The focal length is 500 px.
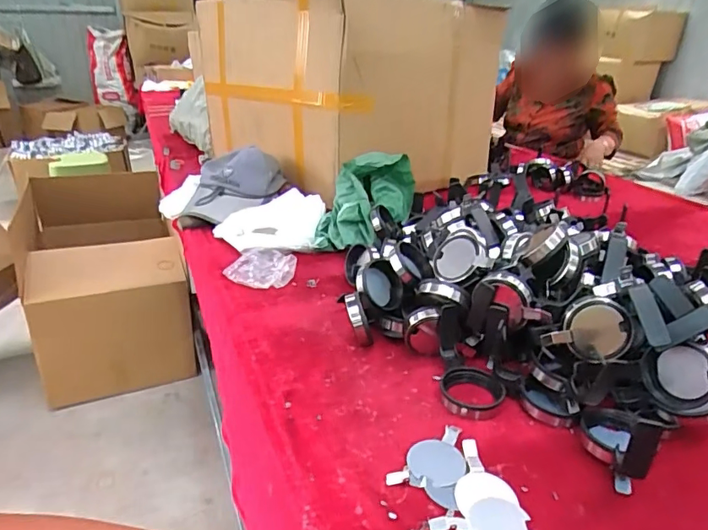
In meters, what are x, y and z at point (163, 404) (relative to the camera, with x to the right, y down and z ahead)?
(-0.538, 0.395, 1.425)

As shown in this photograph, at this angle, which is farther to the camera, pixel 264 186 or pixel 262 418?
pixel 264 186

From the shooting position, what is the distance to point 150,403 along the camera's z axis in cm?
143.3

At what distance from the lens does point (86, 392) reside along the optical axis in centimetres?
146.0

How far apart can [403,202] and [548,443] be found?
55.3cm

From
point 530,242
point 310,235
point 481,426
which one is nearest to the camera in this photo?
point 481,426

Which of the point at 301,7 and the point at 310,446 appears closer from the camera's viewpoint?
the point at 310,446

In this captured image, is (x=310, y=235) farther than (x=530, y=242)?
Yes

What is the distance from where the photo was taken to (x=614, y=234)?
64.6 cm

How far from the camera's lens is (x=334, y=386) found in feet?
1.867

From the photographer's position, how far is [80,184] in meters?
1.758

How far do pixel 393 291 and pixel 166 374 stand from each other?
3.459 feet

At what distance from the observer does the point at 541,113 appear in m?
2.055

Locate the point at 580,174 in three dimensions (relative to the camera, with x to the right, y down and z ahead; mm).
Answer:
(582, -233, 1296)

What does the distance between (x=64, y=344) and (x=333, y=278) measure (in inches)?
41.82

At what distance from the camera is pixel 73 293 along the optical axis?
140.8 cm

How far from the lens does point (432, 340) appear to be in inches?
24.81

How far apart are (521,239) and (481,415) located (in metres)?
0.233

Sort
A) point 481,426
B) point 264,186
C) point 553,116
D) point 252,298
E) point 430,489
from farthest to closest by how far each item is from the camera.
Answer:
point 553,116 > point 264,186 > point 252,298 > point 481,426 > point 430,489

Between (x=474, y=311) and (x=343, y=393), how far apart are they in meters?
0.178

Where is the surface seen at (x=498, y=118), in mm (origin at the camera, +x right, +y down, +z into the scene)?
(617, -628, 2161)

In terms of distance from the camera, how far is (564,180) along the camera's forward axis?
130.3 centimetres

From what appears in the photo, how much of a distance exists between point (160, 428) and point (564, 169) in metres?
1.271
